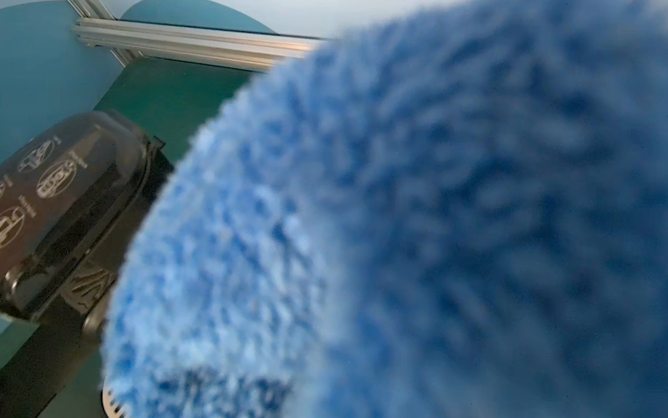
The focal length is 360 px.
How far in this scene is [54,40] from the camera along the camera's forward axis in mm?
564

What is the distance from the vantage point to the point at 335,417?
0.051 meters

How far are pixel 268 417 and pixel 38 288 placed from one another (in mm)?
183

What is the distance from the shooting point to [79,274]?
0.617ft

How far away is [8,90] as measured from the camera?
52.9 cm

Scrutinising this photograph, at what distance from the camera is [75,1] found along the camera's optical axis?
565mm

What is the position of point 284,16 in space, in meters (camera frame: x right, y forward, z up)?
(-0.069, 0.472, 0.246)

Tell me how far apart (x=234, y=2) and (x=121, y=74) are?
1.054ft

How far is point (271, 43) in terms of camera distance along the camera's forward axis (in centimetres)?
48.2

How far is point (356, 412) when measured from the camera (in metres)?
0.051

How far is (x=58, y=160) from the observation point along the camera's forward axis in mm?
195

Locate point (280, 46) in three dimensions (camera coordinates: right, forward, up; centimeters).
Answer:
(-7.5, 47.7, 20.9)

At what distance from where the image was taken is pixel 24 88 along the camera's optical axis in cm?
54.6

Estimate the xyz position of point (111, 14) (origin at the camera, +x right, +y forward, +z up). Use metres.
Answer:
(-0.408, 0.603, 0.331)
